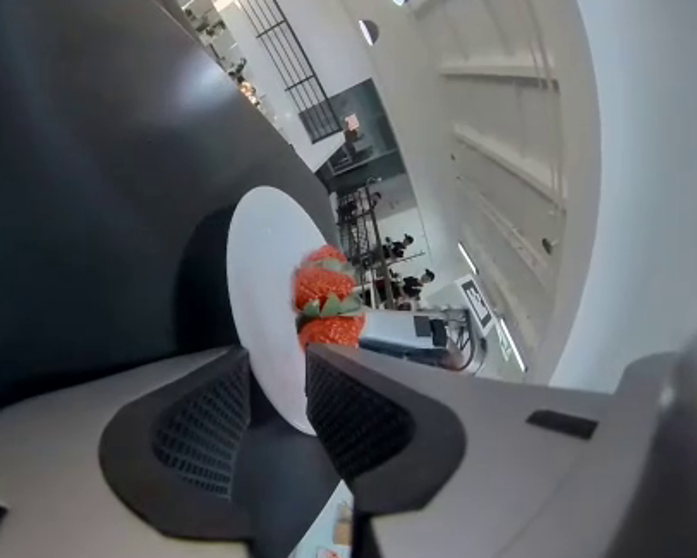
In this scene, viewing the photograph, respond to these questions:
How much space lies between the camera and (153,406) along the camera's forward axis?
57 millimetres

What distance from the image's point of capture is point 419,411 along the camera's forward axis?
71 millimetres

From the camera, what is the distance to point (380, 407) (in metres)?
0.080

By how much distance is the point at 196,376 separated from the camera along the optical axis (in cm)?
7.7

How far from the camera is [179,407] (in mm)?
63

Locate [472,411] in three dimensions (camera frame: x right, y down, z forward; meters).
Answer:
(0.034, 0.036, 0.070)

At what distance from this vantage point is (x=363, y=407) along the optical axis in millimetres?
87

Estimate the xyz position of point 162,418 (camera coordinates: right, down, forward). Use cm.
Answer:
(-4.6, 4.0, 5.6)

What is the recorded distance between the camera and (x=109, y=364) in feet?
0.229

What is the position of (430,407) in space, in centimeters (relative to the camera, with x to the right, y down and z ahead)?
(2.3, 3.5, 7.3)

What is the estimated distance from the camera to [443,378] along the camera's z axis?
0.086 metres

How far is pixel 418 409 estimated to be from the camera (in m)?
0.072
